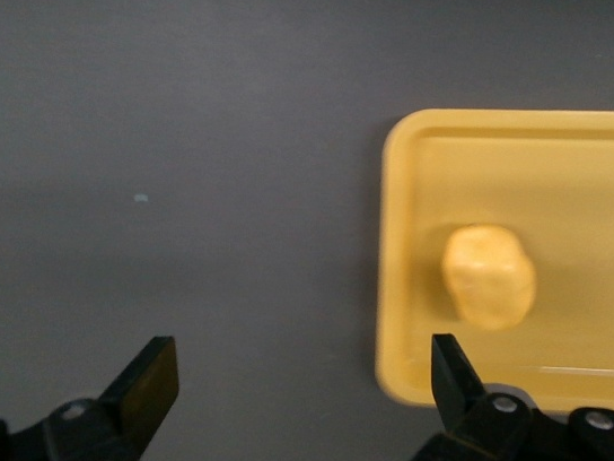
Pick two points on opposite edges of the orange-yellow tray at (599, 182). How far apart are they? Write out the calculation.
Real span ≈ 25.2 cm
Edge pixels: (533, 399), (536, 111)
Span in the image = √((536 − 533)² + (399 − 111)²) = 288 px
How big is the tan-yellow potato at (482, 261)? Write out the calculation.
Real span ≈ 9.2 cm
Edge pixels: (467, 226), (512, 326)
Span in the image = √((512 − 467)² + (326 − 226)²) = 110 px
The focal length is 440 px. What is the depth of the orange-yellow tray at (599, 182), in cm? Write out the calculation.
Depth = focal length × real span ÷ span in the image = 440 × 25.2 ÷ 288 = 38.5 cm
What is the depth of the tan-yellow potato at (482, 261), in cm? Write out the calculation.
Depth = focal length × real span ÷ span in the image = 440 × 9.2 ÷ 110 = 36.8 cm
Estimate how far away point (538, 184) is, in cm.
37.2
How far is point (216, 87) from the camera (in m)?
0.382
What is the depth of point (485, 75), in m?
0.362
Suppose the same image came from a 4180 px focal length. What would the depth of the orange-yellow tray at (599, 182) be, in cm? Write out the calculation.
Depth = focal length × real span ÷ span in the image = 4180 × 25.2 ÷ 288 = 365.8 cm
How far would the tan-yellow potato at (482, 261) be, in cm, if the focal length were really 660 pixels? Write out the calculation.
Depth = focal length × real span ÷ span in the image = 660 × 9.2 ÷ 110 = 55.2 cm
